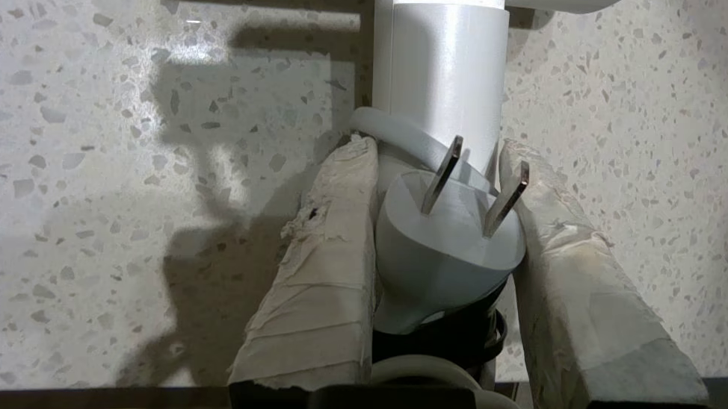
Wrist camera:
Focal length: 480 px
Find which of the surface at x=515, y=39 and the surface at x=658, y=210 lies farther from the camera.
1. the surface at x=658, y=210
2. the surface at x=515, y=39
1

Please tell me the depth of the surface at x=553, y=22 as seen from the camera.
1. 10 centimetres
2. 6 centimetres
3. 16 centimetres
4. 28 centimetres
3

Of the surface at x=726, y=233 and the surface at x=72, y=279, which is a longer way from the camera?
1. the surface at x=726, y=233
2. the surface at x=72, y=279
1

What's the depth to the surface at x=276, y=149?
1. 15 centimetres
2. 30 centimetres
3. 7 centimetres
4. 62 centimetres
1

